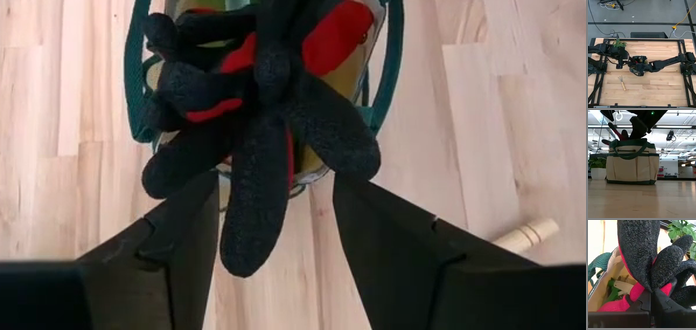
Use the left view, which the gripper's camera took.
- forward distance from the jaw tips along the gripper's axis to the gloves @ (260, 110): 81 millimetres
